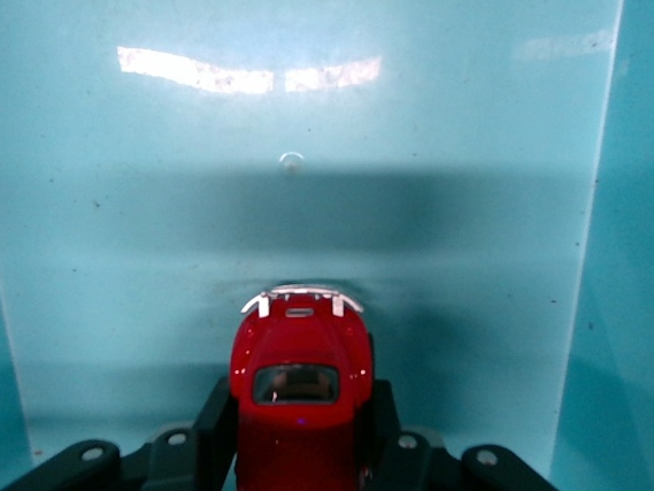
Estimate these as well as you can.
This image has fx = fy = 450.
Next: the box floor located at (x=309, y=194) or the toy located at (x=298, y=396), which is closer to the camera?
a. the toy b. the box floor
a
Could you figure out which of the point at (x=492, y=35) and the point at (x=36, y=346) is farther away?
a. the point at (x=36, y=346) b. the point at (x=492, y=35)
a
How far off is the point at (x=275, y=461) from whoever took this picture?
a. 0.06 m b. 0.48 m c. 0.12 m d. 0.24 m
c
